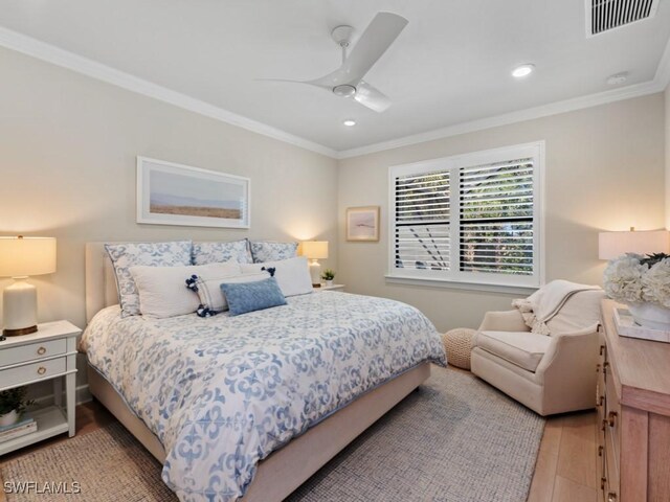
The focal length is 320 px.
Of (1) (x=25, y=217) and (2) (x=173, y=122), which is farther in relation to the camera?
(2) (x=173, y=122)

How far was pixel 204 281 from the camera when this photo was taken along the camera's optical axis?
243 cm

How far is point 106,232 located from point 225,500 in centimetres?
236

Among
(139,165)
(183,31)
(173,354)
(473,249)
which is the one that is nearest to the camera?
(173,354)

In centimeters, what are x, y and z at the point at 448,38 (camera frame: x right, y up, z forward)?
(77, 144, 218)

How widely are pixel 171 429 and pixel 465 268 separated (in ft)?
11.0

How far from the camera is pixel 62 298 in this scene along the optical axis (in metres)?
2.45

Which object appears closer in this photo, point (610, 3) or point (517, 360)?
point (610, 3)

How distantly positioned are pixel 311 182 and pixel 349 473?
354 centimetres

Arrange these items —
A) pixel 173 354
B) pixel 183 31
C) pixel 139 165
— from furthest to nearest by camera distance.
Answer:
pixel 139 165 → pixel 183 31 → pixel 173 354

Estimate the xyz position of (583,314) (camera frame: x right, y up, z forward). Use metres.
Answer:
(1.93, -0.49, 2.51)

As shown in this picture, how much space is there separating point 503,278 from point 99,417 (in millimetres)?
3834

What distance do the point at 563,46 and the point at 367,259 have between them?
3.06 meters

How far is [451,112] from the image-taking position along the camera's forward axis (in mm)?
3420

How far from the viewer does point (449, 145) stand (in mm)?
3893

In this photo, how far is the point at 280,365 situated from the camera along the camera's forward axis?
149 cm

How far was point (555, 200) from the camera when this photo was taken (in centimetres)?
321

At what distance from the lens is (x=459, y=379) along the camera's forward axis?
118 inches

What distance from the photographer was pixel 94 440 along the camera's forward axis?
80.9 inches

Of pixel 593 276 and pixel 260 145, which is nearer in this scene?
pixel 593 276

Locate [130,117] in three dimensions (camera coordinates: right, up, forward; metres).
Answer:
(-1.75, 1.14, 2.77)

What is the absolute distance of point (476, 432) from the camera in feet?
7.09

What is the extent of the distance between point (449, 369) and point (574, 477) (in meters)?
1.49
